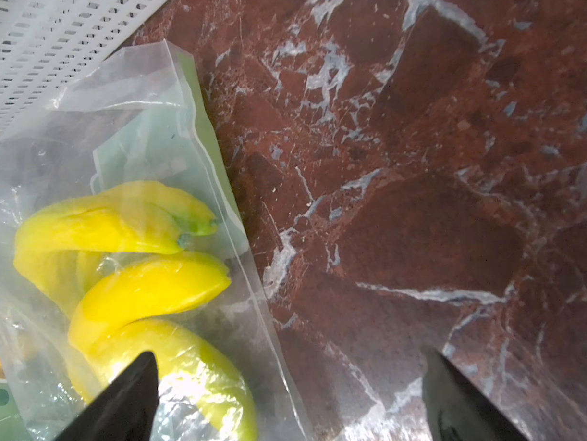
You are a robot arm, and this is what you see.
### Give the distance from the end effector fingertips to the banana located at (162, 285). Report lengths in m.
About 0.100 meters.

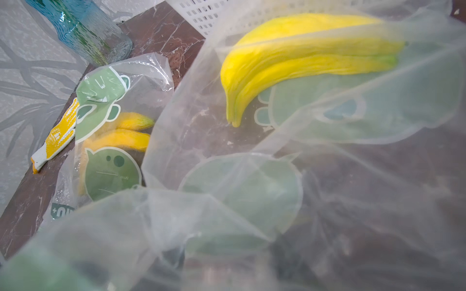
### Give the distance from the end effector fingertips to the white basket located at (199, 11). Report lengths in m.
About 0.279 meters.

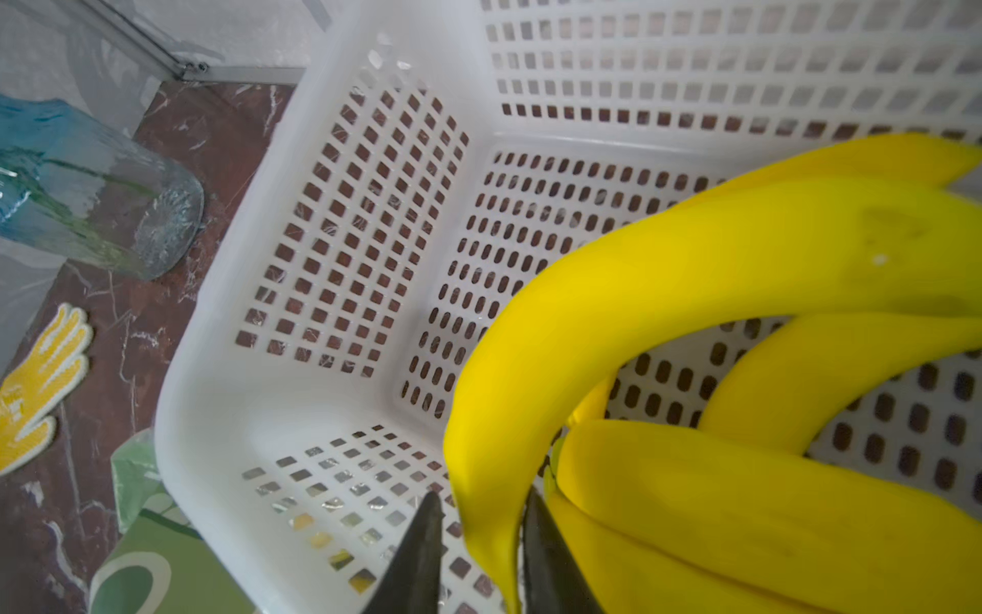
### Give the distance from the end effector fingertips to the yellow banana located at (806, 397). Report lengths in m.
About 0.122 meters.

